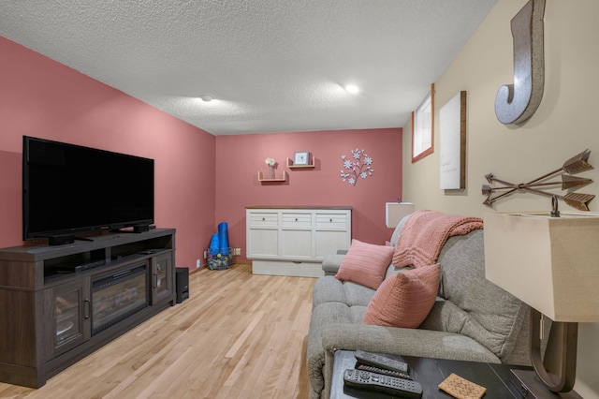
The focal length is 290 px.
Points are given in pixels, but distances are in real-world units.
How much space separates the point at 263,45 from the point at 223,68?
0.56 meters

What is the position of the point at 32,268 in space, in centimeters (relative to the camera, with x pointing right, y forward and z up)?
(-168, 181, -43)

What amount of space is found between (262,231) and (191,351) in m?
2.35

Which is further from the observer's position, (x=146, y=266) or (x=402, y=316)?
(x=146, y=266)

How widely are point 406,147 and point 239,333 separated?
341 cm

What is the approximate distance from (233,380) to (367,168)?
3665mm

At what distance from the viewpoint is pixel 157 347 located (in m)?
2.30

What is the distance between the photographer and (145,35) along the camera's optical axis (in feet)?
6.59

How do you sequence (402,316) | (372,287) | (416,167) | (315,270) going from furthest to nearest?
1. (315,270)
2. (416,167)
3. (372,287)
4. (402,316)

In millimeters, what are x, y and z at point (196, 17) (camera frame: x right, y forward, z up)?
(-654, 1820, 1150)

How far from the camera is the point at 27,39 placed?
6.81ft

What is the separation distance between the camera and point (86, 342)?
84.1 inches

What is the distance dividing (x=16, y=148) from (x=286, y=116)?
111 inches

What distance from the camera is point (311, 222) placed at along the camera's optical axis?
14.1 ft

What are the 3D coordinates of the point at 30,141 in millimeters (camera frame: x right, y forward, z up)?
(-1831, 1960, 392)

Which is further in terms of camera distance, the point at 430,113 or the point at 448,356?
the point at 430,113

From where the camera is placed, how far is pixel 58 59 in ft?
7.76

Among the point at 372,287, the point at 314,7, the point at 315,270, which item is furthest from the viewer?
the point at 315,270

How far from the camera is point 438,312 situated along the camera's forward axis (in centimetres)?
142

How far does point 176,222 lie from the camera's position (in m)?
3.97

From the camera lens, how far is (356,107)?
3611 millimetres

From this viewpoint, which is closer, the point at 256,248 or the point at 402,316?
the point at 402,316

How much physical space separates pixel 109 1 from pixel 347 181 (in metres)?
3.75
